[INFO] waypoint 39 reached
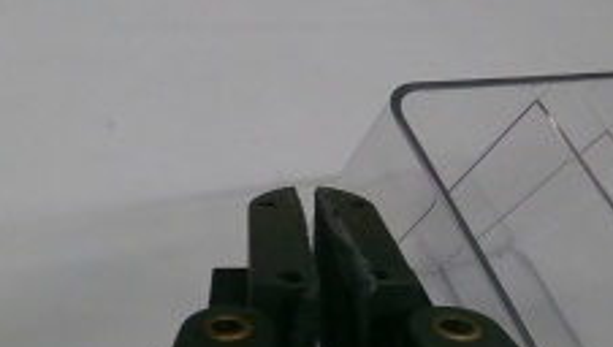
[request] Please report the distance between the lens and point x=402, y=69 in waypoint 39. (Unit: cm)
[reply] 28.4
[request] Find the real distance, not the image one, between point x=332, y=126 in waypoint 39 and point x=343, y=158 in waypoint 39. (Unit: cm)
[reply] 1.7
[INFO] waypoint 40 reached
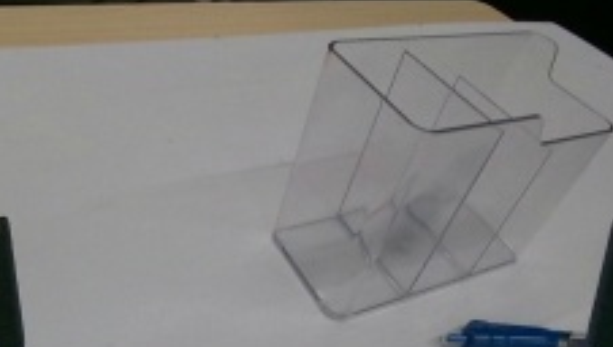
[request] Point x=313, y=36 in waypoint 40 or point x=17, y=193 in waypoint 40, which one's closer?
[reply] point x=17, y=193 in waypoint 40
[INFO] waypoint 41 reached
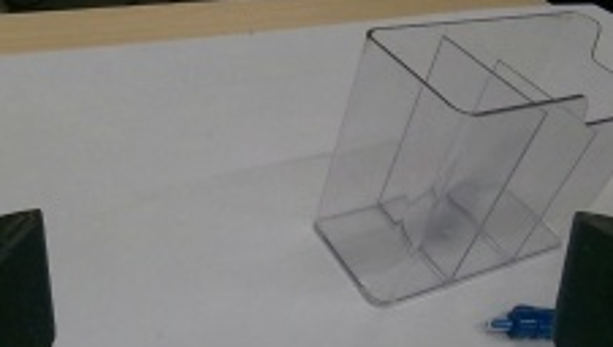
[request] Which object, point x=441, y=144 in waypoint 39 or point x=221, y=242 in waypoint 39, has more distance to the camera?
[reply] point x=221, y=242 in waypoint 39
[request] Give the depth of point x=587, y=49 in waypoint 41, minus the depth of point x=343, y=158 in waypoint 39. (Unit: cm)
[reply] 5.6
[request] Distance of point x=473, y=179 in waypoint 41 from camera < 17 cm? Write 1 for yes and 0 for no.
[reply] 0
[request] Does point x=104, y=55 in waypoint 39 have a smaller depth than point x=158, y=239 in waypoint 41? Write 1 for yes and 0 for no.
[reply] 1
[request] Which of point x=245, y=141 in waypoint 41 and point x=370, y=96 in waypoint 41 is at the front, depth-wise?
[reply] point x=370, y=96 in waypoint 41
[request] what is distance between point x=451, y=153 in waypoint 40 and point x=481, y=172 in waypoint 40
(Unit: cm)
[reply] 2.8
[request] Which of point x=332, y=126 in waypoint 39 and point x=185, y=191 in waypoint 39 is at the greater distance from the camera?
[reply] point x=332, y=126 in waypoint 39
